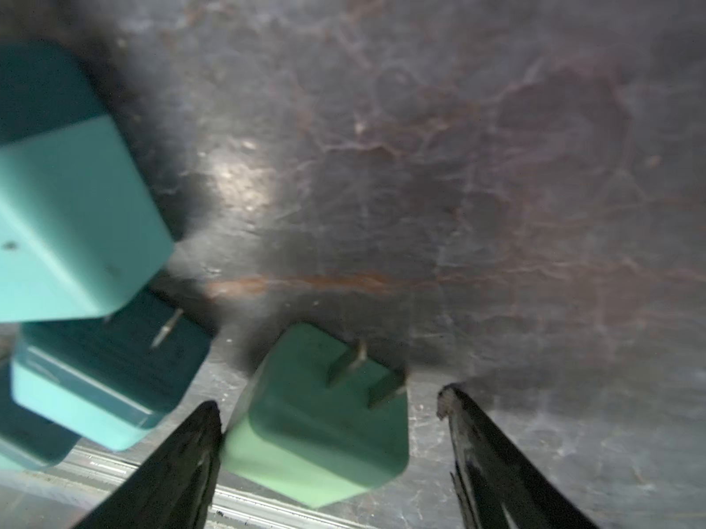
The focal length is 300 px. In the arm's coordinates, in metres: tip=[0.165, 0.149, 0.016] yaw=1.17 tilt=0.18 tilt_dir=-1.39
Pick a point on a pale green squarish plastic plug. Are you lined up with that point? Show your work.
Pale green squarish plastic plug: at (317, 441)
Spot straight below the gripper: (335, 428)
Gap right in the image ≈ -0.003 m
Gap up in the image ≈ 0.015 m (measured parallel to the ground, though from here the point appears below the landing spot)
Image right, in the arm's axes = (cos(yaw), sin(yaw)) = (cos(1.17), sin(1.17)) = (0.390, 0.921)
Image up, in the arm's axes = (-sin(yaw), cos(yaw)) = (-0.921, 0.390)
Move = gap right × image right + gap up × image up = -0.003 × (0.390, 0.921) + 0.015 × (-0.921, 0.390) = (-0.015, 0.003) m
New position = tip + move = (0.165, 0.149) + (-0.015, 0.003) = (0.150, 0.152) m
Length of the move = √((-0.015)² + 0.003²) = 0.015 m
Lined up (within 0.02 m)? 0.015 < 0.02, so yes
